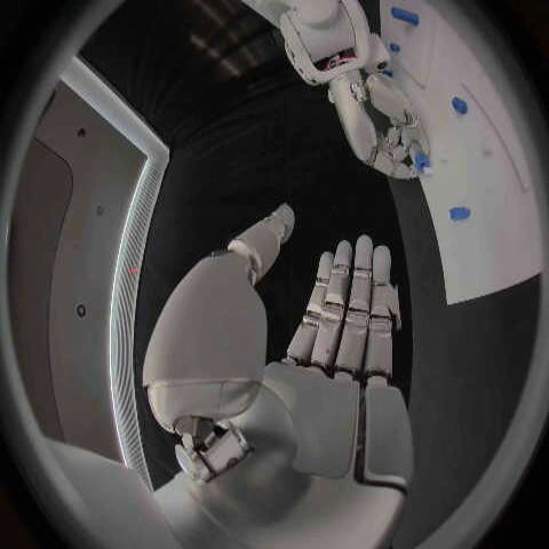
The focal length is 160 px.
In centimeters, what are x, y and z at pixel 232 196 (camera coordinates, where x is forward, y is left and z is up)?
(86.5, 26.5, 37.1)

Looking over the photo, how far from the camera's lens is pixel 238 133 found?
101.1 cm

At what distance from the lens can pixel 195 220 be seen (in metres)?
0.95

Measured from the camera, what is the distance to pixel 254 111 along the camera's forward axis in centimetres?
101.8

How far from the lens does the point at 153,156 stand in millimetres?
1286

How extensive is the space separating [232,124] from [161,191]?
0.92m

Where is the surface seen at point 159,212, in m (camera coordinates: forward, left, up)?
(1.197, 1.120, 0.474)

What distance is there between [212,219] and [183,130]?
128.3cm

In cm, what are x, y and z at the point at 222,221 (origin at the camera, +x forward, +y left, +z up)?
(84.9, 31.6, 24.4)

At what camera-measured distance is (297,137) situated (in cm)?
79.1

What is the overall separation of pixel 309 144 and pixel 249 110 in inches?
29.30

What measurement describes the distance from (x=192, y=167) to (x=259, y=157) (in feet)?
2.30

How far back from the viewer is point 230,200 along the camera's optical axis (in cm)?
86.3

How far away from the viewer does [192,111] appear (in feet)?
3.74

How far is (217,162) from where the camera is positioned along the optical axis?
3.301 feet

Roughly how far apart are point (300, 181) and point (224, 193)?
477 millimetres

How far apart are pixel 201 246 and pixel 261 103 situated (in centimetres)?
107.5

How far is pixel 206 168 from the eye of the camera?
3.431 feet

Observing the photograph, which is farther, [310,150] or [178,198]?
[178,198]

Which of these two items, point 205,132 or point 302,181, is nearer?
point 302,181
